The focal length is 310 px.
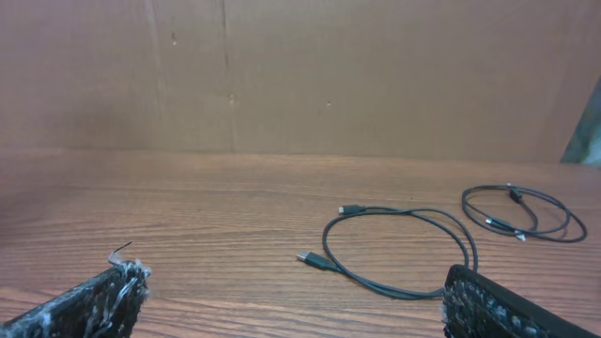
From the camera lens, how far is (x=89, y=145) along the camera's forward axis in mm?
668

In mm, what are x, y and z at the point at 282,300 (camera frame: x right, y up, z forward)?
(-16, -135, 307)

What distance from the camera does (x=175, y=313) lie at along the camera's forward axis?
0.293 m

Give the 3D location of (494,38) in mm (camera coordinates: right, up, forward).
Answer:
(346, 228, 530)

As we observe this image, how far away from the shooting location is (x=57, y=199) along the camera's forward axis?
0.479 meters

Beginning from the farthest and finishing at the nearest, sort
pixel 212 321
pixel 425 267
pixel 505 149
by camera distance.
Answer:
1. pixel 505 149
2. pixel 425 267
3. pixel 212 321

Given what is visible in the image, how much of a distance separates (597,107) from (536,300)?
0.484m

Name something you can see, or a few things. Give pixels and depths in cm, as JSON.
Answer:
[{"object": "brown cardboard wall", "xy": [300, 75], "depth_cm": 57.8}]

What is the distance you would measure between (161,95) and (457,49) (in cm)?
56.8

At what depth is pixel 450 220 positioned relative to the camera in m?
0.430

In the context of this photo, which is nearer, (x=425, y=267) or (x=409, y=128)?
(x=425, y=267)

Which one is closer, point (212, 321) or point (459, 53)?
point (212, 321)

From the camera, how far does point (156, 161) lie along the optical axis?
60.8 centimetres

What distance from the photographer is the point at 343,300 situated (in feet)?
1.007

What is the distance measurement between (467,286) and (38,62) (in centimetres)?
80.1

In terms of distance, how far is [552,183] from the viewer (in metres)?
0.528

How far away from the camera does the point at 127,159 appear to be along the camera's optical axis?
618 millimetres

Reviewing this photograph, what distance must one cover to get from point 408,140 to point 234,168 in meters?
0.350
